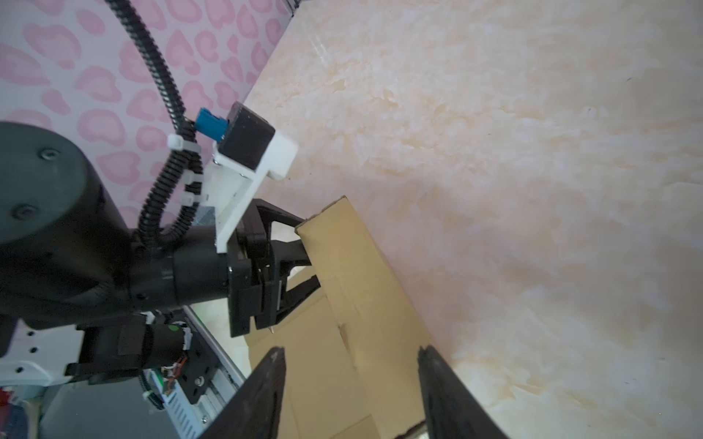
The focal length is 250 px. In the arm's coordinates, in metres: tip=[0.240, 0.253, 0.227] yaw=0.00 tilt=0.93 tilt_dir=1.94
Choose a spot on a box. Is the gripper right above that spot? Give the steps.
Box: at (352, 337)
Where the gripper would land: (389, 349)
Offset right in the image: about -0.023 m
Offset up in the image: about 0.005 m
Image right, in the arm's axes = (cos(yaw), sin(yaw)) = (cos(0.00), sin(0.00)) = (1.000, 0.000)
Image up, in the arm's axes = (-sin(yaw), cos(yaw)) = (0.000, 1.000)
Move = offset right * image right + offset up * image up = -0.023 * (1.000, 0.000) + 0.005 * (0.000, 1.000) = (-0.023, 0.005) m
Goal = tip + move = (0.240, 0.253) + (-0.023, 0.005) = (0.217, 0.258) m
Length of the move = sqrt((-0.023)^2 + 0.005^2) = 0.024 m
Lined up (within 0.02 m)? 0.024 >= 0.02, so no
